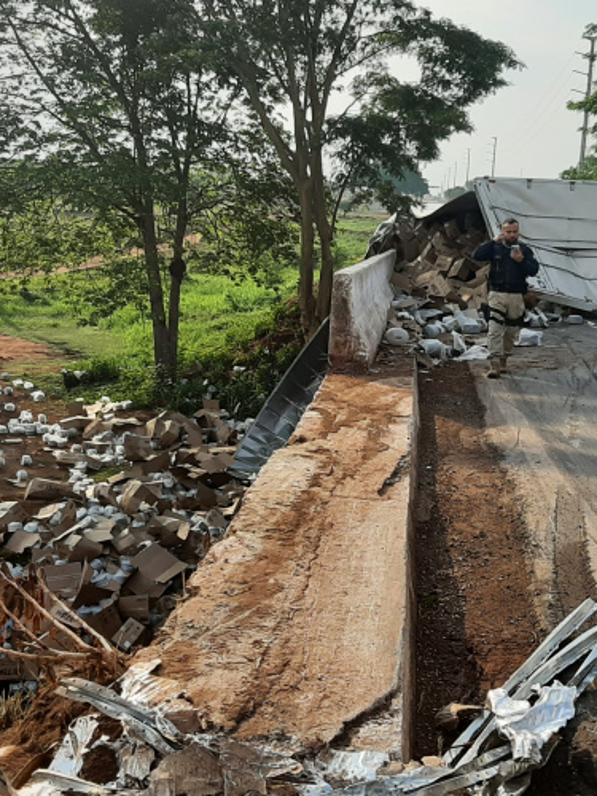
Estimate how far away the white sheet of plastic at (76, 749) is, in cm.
296.5
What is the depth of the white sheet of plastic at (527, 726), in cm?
326.2
